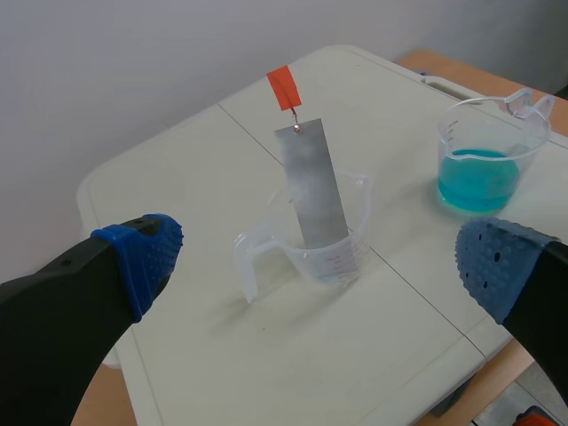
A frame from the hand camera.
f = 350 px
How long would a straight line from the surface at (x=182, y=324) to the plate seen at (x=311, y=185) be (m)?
About 0.195m
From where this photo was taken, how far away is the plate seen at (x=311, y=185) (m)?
About 0.327m
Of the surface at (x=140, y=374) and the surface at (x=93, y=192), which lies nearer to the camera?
The surface at (x=140, y=374)
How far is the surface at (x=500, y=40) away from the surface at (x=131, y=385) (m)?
About 1.452m
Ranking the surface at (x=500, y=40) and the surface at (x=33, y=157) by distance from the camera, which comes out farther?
The surface at (x=500, y=40)
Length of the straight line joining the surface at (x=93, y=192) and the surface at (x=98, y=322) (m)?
About 0.530m
